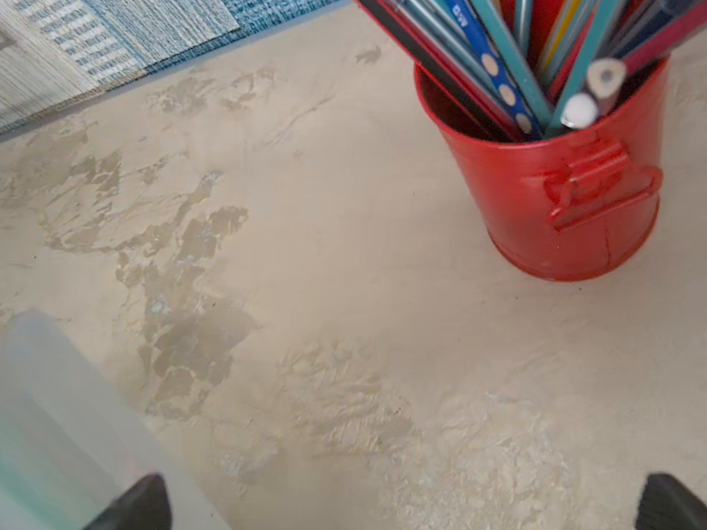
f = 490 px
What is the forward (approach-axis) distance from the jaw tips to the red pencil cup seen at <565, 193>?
Around 10.1 cm
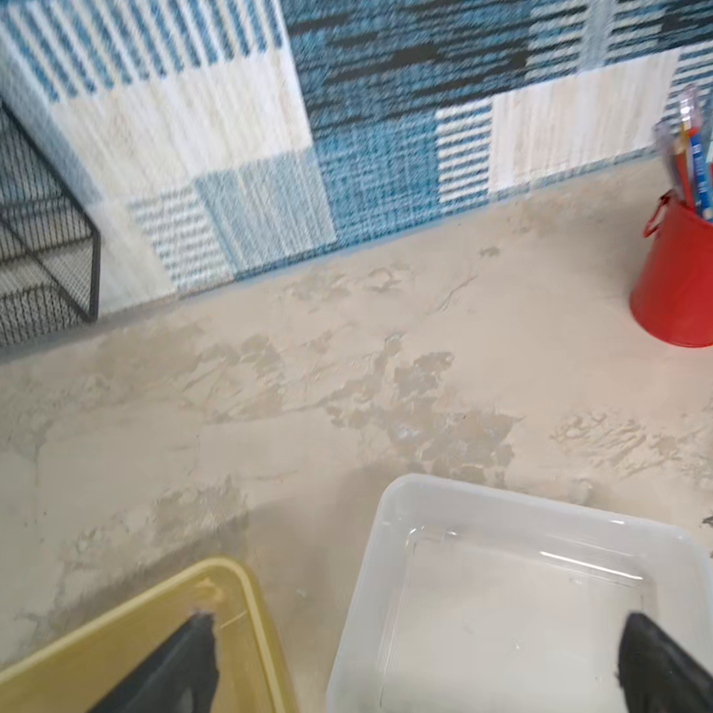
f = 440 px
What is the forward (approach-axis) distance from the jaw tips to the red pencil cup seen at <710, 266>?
Around 28.6 cm
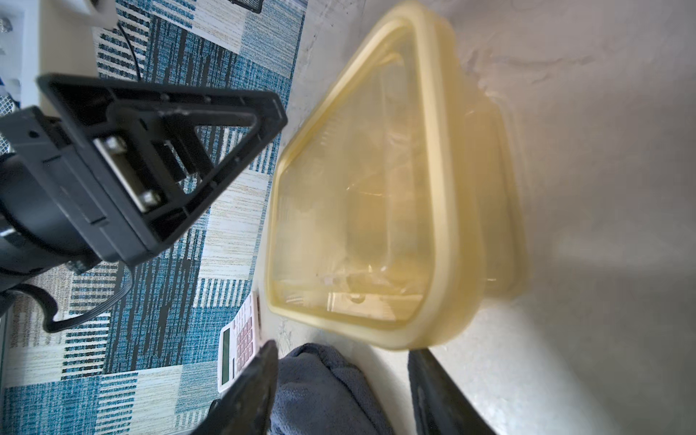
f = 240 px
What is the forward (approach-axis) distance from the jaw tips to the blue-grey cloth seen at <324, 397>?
Around 3.1 cm
